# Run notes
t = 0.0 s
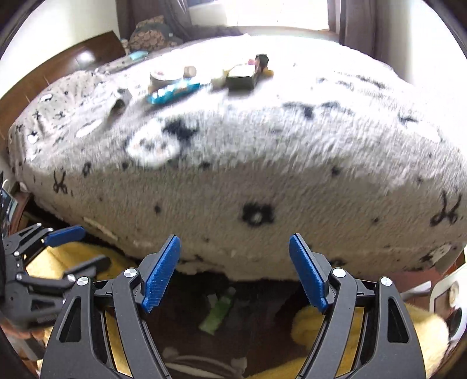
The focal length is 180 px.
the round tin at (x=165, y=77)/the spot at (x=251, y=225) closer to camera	the spot at (x=251, y=225)
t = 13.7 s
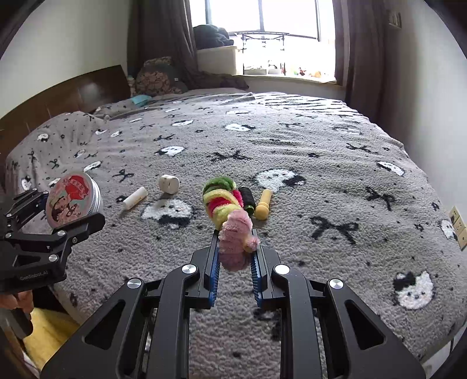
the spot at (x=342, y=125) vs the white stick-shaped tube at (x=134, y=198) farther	the spot at (x=342, y=125)
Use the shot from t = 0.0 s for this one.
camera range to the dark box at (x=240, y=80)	22.3 cm
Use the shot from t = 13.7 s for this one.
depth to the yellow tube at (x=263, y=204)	27.1 cm
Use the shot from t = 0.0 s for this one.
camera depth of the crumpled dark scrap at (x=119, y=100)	26.2 cm
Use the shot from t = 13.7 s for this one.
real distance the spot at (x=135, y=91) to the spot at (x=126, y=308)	198.2 cm
